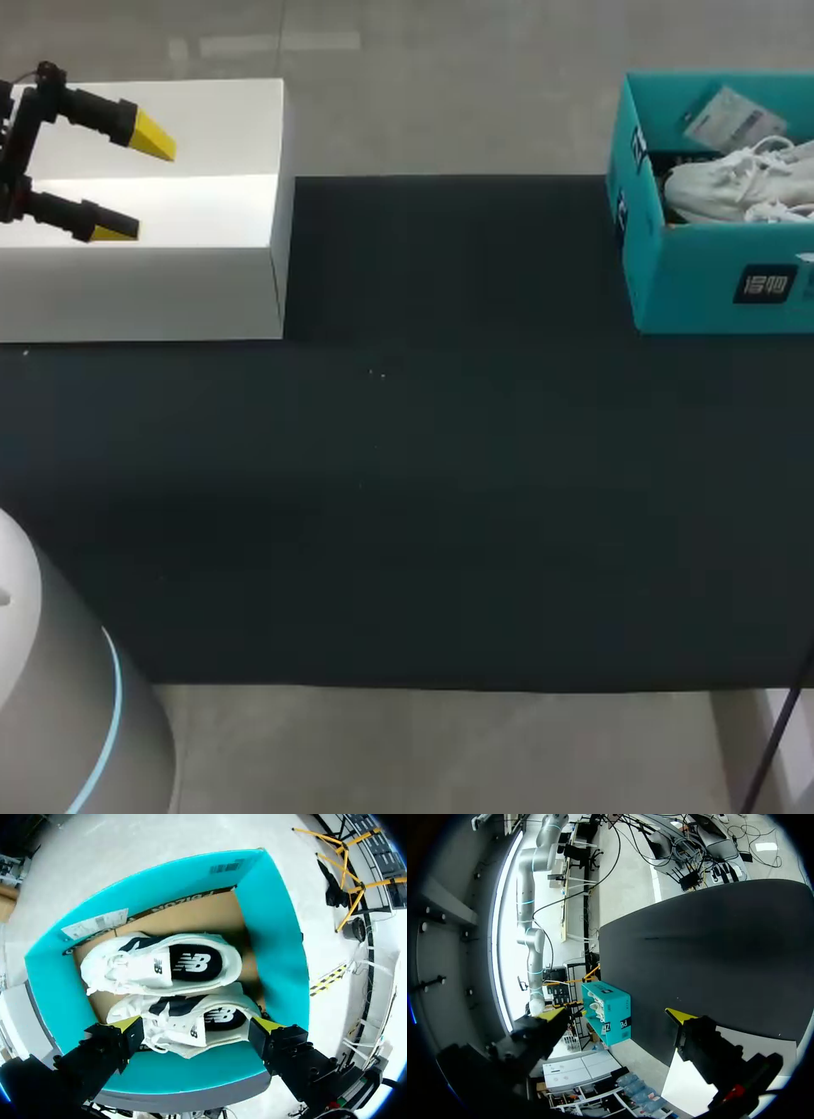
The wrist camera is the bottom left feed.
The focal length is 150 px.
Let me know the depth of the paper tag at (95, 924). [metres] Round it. 0.18 metres from the camera.
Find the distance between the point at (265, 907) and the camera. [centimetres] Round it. 18 centimetres.
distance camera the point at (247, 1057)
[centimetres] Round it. That's 20 centimetres.
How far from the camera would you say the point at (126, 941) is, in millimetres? 214 millimetres from the camera.
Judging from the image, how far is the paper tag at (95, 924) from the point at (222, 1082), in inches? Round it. Around 12 inches, point to point.
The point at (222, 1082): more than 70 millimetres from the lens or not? yes
